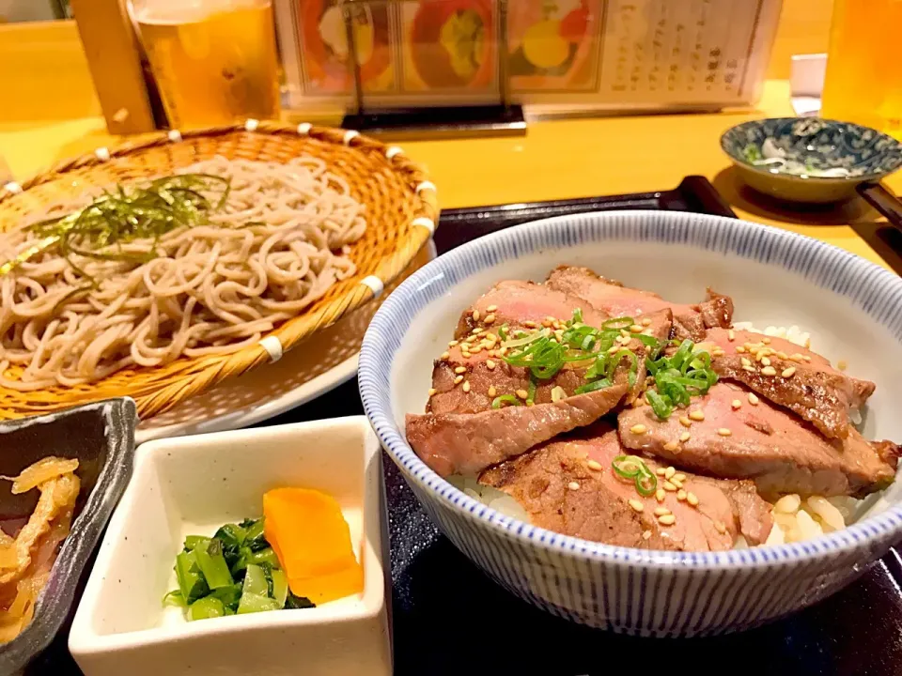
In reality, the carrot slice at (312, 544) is 0.8 inches wide.
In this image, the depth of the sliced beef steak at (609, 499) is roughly 9.2 inches.
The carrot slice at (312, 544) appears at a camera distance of 10.7 inches.
